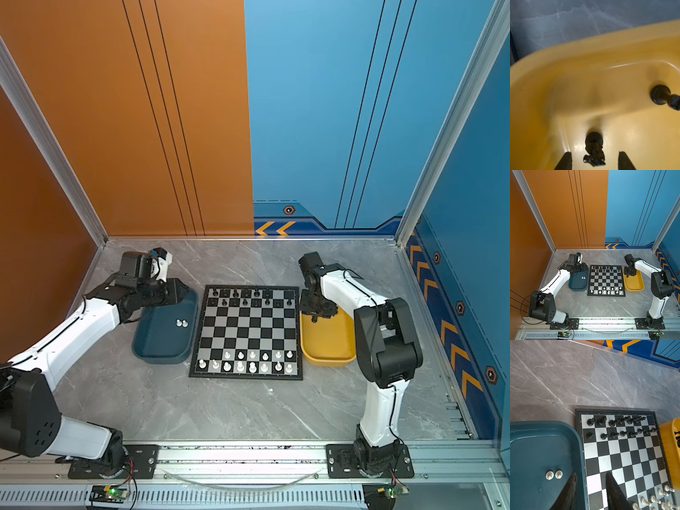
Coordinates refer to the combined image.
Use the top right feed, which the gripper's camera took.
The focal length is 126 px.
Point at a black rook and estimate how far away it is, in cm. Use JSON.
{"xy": [667, 97], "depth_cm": 10.2}
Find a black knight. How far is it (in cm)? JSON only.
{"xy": [594, 151], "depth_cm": 10.8}
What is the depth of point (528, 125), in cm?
8.9
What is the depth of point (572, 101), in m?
0.119
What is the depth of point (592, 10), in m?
0.109
